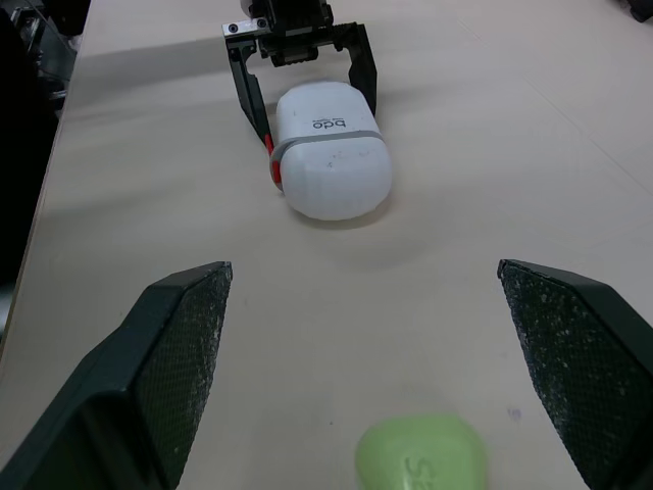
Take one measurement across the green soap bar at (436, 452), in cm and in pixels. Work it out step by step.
Physical size ≈ 4.9 cm
Edges: (356, 452), (484, 452)
Size in the image = 484 - 356 = 128 px
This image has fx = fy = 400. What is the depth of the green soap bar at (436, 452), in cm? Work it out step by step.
Distance from the camera = focal length · physical size / size in the image = 400 · 4.9 / 128 = 15.3 cm
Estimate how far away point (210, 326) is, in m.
0.087
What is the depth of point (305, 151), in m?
0.235
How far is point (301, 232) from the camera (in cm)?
25.7
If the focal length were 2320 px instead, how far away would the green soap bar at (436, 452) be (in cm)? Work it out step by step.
Distance from the camera = focal length · physical size / size in the image = 2320 · 4.9 / 128 = 88.8 cm
